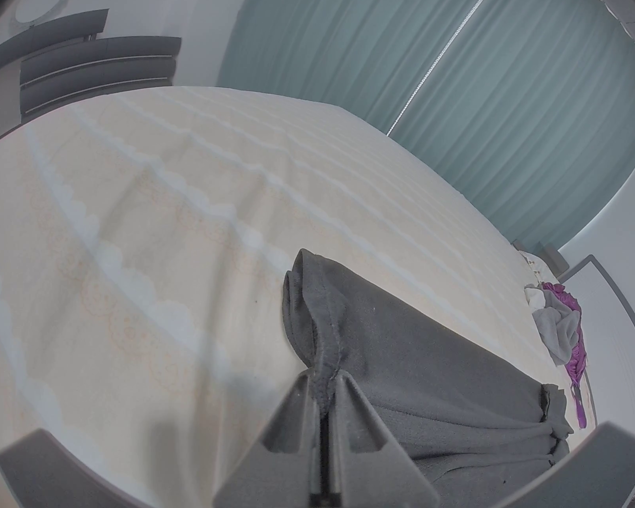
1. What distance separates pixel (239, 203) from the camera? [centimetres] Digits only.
16.1
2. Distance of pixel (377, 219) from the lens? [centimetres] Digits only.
24.5
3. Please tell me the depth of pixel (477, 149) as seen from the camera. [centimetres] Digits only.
107.2
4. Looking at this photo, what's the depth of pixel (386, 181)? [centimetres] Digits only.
37.5
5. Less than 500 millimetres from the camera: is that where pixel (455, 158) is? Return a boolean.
False
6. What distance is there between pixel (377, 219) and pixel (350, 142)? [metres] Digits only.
0.333
